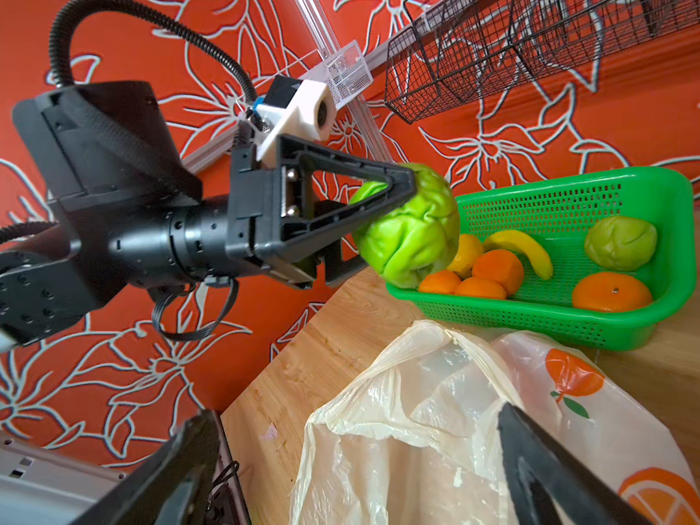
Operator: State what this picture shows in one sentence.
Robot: A black robot gripper holds a green cabbage-like item above a table with an open plastic bag and a green basket of produce.
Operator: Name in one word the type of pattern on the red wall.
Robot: Floral
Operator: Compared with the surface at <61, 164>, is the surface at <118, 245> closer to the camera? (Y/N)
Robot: N
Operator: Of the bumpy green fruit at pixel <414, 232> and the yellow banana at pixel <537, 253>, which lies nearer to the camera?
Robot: the bumpy green fruit
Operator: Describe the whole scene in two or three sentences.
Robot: A black robot arm grips a round, leafy green item near a green plastic basket holding orange fruits, a banana and another green cabbage-like item. A translucent plastic bag with orange fruit prints stands open on the wood-look table in front of the basket. Behind them is a red wall with white flower line art and a dark wire basket mounted on it.
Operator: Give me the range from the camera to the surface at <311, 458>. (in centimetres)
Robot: approx. 30.5 cm
